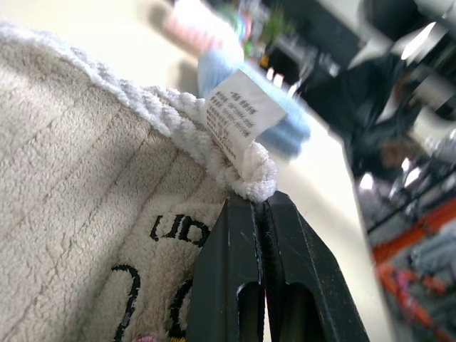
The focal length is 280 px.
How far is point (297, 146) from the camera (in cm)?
36.3
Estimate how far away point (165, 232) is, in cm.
8.8
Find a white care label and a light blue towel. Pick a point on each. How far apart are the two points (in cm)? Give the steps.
White care label: pixel (241, 110), depth ~ 9.1 cm
Light blue towel: pixel (283, 138), depth ~ 35.3 cm
Offset in the image plane ~ 7.0 cm
Depth offset = 35.3 - 9.1 = 26.2 cm
Straight-line distance = sqrt(offset in the image plane**2 + depth offset**2) = sqrt(7.0**2 + 26.2**2) = 27.1 cm
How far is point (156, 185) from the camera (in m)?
0.106
